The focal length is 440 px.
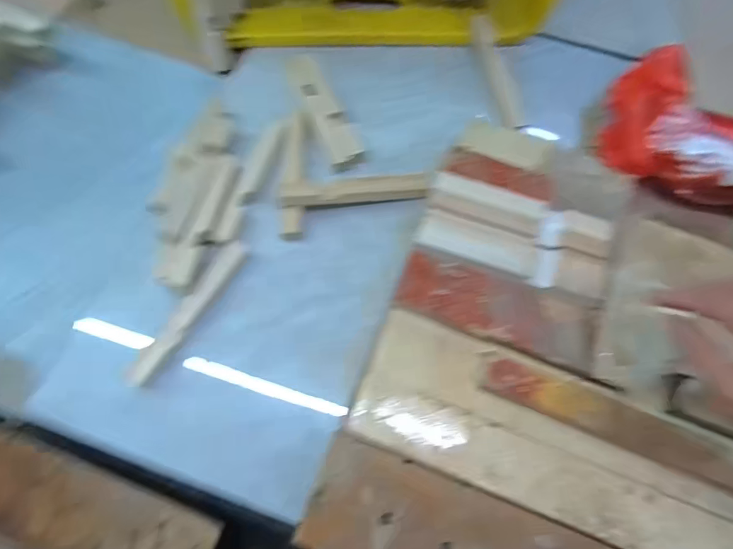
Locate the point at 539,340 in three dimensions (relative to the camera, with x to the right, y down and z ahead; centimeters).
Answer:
(13.5, 5.2, 34.5)

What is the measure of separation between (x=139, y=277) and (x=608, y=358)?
1.428 ft

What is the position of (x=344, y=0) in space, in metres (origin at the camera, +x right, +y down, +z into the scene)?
(-0.027, -0.339, 0.546)

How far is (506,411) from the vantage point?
34.1 cm

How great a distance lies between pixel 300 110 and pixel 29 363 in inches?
13.67

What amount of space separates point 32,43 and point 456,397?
1.820 ft

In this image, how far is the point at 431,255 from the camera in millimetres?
361

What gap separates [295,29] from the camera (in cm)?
54.6

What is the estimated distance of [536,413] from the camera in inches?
13.37

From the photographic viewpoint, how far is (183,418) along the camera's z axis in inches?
15.01

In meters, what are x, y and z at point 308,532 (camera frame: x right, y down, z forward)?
(-0.043, 0.192, 0.328)

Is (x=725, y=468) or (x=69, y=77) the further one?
(x=69, y=77)

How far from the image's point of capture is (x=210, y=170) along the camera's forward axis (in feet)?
1.45

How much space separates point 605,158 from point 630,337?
0.18m

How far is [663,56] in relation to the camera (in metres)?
0.40

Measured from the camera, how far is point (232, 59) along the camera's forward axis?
52.3cm

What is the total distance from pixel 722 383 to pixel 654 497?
127 mm

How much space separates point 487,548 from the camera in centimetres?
33.2

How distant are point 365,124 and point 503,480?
0.38 meters

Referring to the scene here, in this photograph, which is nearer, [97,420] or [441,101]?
[97,420]

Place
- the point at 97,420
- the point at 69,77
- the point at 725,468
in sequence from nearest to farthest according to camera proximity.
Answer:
the point at 725,468, the point at 97,420, the point at 69,77

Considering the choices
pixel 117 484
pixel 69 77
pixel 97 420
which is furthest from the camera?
pixel 117 484

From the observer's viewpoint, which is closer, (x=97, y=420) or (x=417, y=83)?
(x=97, y=420)
